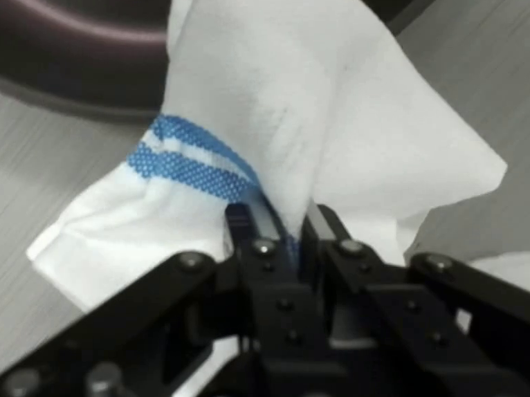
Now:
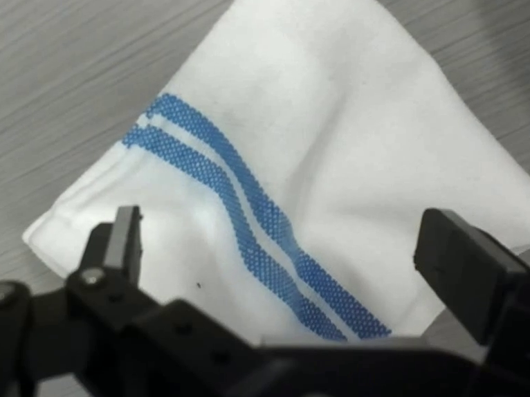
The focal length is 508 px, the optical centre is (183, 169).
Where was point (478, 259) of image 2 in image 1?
on the gripper
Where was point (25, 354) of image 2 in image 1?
on the gripper
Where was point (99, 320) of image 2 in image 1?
on the gripper
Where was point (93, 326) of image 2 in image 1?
on the gripper
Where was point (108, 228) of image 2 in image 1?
on the gripper
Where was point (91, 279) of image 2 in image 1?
on the gripper
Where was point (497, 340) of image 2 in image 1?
on the gripper
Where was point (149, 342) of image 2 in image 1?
on the gripper
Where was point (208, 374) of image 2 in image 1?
on the gripper
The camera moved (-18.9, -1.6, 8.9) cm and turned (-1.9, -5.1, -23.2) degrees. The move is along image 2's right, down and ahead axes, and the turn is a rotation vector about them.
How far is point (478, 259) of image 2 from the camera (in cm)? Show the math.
Match in image 1: it moves with the camera, so can't triangulate
Depth ≈ 13.2 cm
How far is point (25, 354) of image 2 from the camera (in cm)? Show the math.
Match in image 1: it moves with the camera, so can't triangulate
Depth ≈ 9.7 cm
